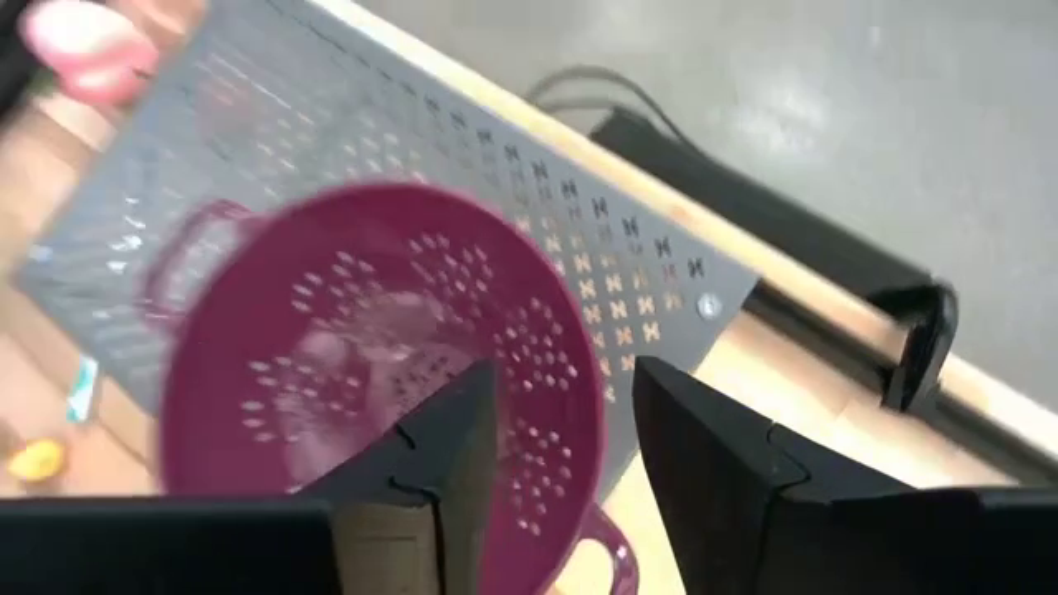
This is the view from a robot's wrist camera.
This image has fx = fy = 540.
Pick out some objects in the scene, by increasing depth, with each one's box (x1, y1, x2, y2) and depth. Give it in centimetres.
- pink object: [144, 185, 638, 595]; 22.3 cm
- gray perforated metal sheet: [18, 0, 755, 496]; 27.6 cm
- yellow object: [7, 438, 66, 483]; 40.3 cm
- pink object: [21, 0, 159, 104]; 41.0 cm
- teal and white object: [66, 355, 99, 423]; 41.9 cm

